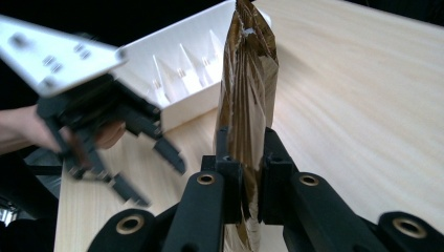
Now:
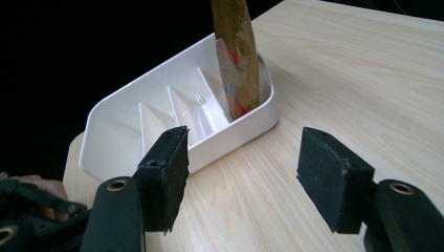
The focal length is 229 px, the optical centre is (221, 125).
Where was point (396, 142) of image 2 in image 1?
[362, 95]
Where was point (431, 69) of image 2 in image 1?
[391, 49]
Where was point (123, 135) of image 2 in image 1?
[134, 84]
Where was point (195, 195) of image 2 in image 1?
[202, 132]
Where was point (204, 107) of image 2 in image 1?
[207, 68]
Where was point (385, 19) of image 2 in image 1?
[363, 12]
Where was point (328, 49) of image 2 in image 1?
[316, 31]
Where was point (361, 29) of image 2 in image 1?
[344, 18]
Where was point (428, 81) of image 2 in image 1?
[388, 57]
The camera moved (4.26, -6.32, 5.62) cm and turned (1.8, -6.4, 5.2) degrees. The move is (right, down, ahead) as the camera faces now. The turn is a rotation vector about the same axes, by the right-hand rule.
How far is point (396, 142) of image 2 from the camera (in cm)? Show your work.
Match in image 1: (362, 95)
Lens distortion: small
Without the rotation = (362, 95) rotated by (-1.8, 6.4, -5.2) degrees = (396, 85)
Shift in y = 85 - 142 = -57 px
Pixels from centre = 85 - 125 = -40 px
Depth = (focal length · move down - pixels from centre · move ahead) / shift = (229 · (-6.32) - (-40) · 5.62) / (-57) = (-1447.28 - (-224.8)) / (-57) = -1222.48 / (-57) = 21.4 cm
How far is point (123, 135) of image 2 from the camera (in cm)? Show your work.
Match in image 1: (134, 84)
Lens distortion: small
Without the rotation = (134, 84) rotated by (-1.8, 6.4, -5.2) degrees = (160, 99)
Shift in x = 160 - 123 = 37 px
Pixels from centre = 160 - 221 = -61 px
Depth = (focal length · move right - pixels from centre · move ahead) / shift = (229 · 4.26 - (-61) · 5.62) / 37 = (975.54 - (-342.82)) / 37 = 1318.36 / 37 = 35.6 cm
